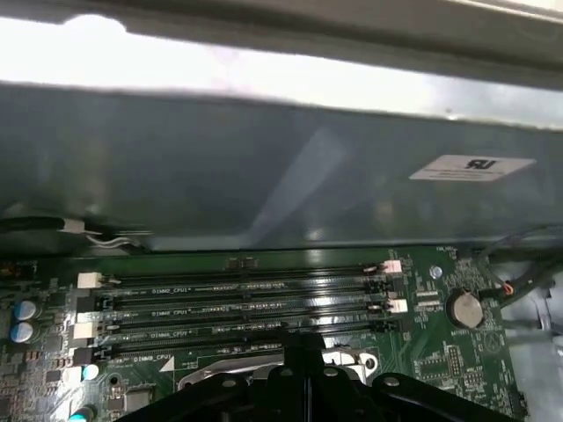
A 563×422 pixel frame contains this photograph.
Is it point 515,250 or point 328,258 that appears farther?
point 515,250

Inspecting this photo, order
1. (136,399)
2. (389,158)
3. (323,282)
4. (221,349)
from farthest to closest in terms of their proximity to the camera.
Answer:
(323,282), (221,349), (136,399), (389,158)

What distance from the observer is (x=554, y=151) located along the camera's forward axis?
90 millimetres

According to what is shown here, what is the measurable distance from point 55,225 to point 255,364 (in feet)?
0.353

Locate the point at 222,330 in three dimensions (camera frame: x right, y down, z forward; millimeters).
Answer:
(-30, 57, 174)

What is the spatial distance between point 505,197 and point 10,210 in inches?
6.72

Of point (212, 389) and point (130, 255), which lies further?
point (130, 255)

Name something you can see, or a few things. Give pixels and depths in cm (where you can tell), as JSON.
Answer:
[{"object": "case wall", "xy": [265, 168]}, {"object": "round battery", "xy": [464, 308], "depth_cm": 20.7}]

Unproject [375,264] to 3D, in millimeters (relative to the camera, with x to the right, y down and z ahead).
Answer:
(53, 28, 198)

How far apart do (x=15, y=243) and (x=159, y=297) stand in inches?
2.51

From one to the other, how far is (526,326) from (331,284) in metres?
0.156

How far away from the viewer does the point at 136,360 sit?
0.529 ft

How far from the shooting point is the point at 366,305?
195 mm

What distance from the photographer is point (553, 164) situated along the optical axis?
0.325 ft

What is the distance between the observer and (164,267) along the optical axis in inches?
6.90

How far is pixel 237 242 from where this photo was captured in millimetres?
173

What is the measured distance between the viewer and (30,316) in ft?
0.486

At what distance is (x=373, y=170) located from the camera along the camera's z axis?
0.091 meters
